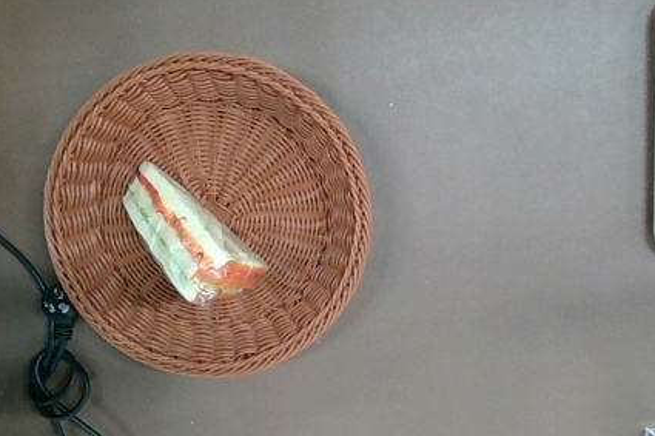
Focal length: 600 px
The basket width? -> 29.2 centimeters.
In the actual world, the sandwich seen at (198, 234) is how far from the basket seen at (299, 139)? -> 14.3 centimeters.
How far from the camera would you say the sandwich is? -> 49.0 centimeters.
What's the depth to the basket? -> 56.1 centimeters.
